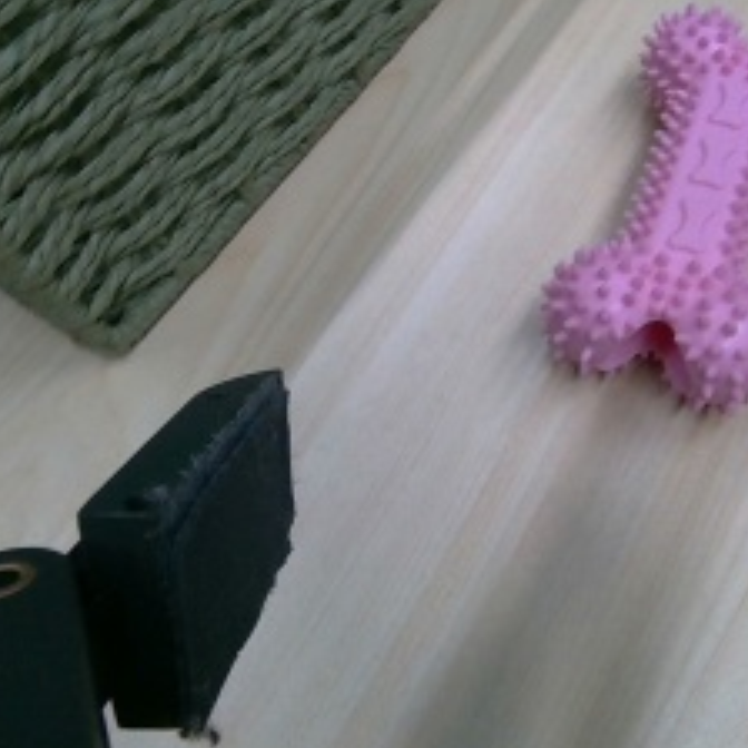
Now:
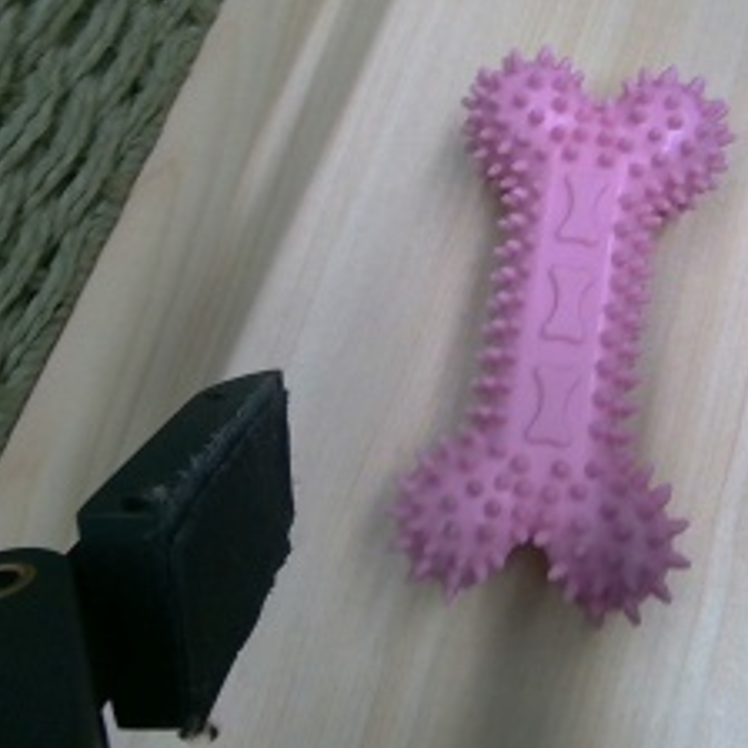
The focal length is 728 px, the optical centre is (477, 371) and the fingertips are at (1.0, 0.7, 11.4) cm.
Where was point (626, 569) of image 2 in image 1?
[736, 354]
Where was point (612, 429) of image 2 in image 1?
[738, 251]
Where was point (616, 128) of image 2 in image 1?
out of view
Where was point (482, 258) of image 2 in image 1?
[635, 161]
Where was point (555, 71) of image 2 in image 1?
[722, 18]
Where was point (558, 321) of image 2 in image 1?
[703, 171]
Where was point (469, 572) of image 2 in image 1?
[601, 346]
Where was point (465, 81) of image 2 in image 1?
[645, 30]
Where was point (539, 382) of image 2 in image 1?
[683, 209]
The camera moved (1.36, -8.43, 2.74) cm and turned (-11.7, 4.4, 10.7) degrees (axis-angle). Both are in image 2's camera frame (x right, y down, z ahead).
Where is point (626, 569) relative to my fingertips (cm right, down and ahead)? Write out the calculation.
Match in image 1: (736, 354)
Lens distortion: small
With the camera's turn undone = (736, 354) rotated by (11.7, -4.4, -10.7) degrees = (660, 162)
Disparity in y = 162 - 569 = -407 px
Pixels from centre = 162 - 371 = -209 px
Depth = (focal length · move down - pixels from centre · move ahead) / disparity = (728 · (-8.43) - (-209) · 2.74) / (-407) = (-6137.04 - (-572.66)) / (-407) = -5564.38 / (-407) = 13.7 cm
Right of the camera = (x - centre x) · depth / focal length = (626 - 477) · 13.7 / 728 = 2.8 cm
Down from the camera = (y - centre y) · depth / focal length = (569 - 371) · 13.7 / 728 = 3.7 cm
From the fingertips = (right, down, depth) - fingertips = (2.8, 3.7, 13.7) - (1.0, 0.7, 11.4) = (1.8, 3.0, 2.3) cm
Between the fingers? no
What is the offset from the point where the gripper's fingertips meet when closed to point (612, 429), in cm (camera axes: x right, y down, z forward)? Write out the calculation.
Match in image 1: (738, 251)
Lens distortion: small
With the camera's turn undone = (738, 251) rotated by (11.7, -4.4, -10.7) degrees = (649, 52)
Disparity in y = 52 - 429 = -377 px
Pixels from centre = 52 - 371 = -319 px
Depth = (focal length · move down - pixels from centre · move ahead) / disparity = (728 · (-8.43) - (-319) · 2.74) / (-377) = (-6137.04 - (-874.06)) / (-377) = -5262.98 / (-377) = 14.0 cm
Right of the camera = (x - centre x) · depth / focal length = (612 - 477) · 14.0 / 728 = 2.6 cm
Down from the camera = (y - centre y) · depth / focal length = (429 - 371) · 14.0 / 728 = 1.1 cm
From the fingertips = (right, down, depth) - fingertips = (2.6, 1.1, 14.0) - (1.0, 0.7, 11.4) = (1.6, 0.4, 2.6) cm
Between the fingers? no
